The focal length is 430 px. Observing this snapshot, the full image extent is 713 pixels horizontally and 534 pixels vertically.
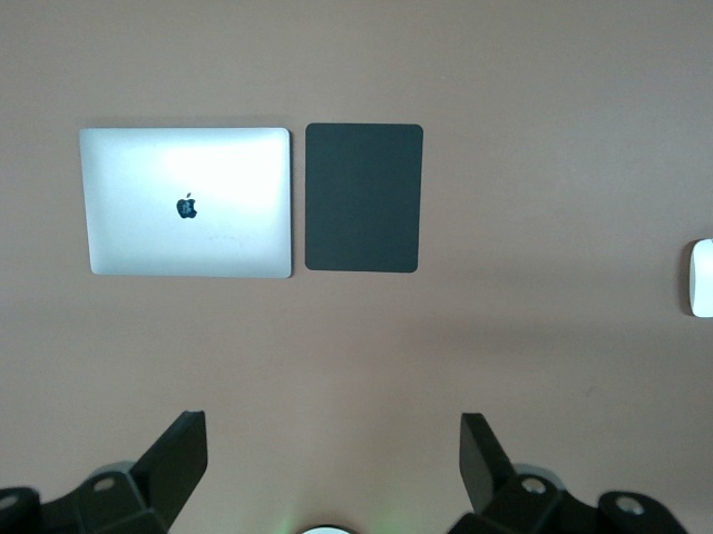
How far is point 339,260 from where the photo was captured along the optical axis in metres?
0.630

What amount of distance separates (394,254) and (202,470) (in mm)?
495

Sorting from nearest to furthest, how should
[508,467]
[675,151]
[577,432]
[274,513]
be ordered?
[508,467]
[675,151]
[577,432]
[274,513]

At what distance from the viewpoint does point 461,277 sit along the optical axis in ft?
2.059

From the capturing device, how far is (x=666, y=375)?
639 mm

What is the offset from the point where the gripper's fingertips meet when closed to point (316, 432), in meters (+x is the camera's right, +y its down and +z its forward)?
(-0.057, 0.189, 0.510)

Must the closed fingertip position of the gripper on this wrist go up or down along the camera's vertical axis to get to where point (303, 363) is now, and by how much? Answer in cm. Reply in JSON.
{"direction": "down", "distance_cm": 7.7}

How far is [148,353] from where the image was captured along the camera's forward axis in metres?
0.664

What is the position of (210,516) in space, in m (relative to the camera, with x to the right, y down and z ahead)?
(-0.247, 0.405, 0.706)

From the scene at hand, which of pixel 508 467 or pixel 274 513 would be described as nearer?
pixel 508 467

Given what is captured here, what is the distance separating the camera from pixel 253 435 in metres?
0.680

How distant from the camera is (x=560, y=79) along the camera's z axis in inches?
22.85

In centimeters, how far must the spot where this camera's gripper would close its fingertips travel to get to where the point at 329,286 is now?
47.5

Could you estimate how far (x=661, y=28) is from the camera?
56.6cm

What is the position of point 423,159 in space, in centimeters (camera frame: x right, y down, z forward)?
(8.9, -15.7, 60.3)

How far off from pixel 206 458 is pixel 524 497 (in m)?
0.113

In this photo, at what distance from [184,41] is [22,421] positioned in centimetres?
64.3

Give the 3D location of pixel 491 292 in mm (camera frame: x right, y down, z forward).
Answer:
(192, 30, 629)

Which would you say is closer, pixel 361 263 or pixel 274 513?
pixel 361 263

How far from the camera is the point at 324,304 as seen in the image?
25.25 inches

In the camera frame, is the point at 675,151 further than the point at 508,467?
Yes

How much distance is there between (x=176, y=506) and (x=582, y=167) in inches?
24.91

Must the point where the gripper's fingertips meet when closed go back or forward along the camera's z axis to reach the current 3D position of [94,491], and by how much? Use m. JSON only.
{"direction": "back", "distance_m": 0.063}

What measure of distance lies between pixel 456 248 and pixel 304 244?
0.219 metres

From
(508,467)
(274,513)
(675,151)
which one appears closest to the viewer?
(508,467)

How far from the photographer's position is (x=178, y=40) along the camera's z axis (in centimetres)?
59.0

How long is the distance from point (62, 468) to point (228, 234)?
48.7cm
